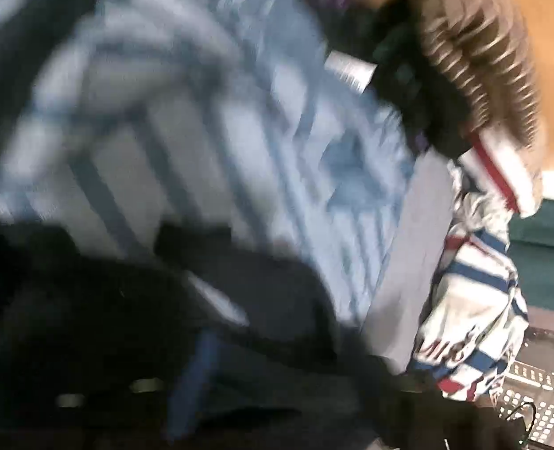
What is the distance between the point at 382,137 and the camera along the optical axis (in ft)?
0.829

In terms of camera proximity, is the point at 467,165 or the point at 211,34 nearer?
the point at 211,34

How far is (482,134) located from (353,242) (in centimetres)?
35.4

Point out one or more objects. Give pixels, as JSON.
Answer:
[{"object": "navy shirt", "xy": [251, 290]}]

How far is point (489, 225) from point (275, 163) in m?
0.538

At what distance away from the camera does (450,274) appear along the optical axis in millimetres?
467

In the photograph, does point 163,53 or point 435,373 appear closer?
point 163,53

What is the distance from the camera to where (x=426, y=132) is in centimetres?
28.7

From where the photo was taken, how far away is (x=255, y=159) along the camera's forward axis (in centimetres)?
19.3

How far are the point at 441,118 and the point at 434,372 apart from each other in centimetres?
48.3

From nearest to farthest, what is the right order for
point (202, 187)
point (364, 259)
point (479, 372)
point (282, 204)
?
point (202, 187) → point (282, 204) → point (364, 259) → point (479, 372)

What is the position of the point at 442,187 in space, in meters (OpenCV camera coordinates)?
(0.322, -0.082, 0.461)

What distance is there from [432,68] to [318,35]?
10.0 centimetres

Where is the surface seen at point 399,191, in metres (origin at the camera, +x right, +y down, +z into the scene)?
(0.157, -0.047, 0.327)

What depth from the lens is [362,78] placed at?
20.8 cm

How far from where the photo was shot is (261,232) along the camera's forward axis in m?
0.202

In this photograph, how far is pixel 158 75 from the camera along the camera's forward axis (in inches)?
5.19

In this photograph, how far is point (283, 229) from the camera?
218 mm
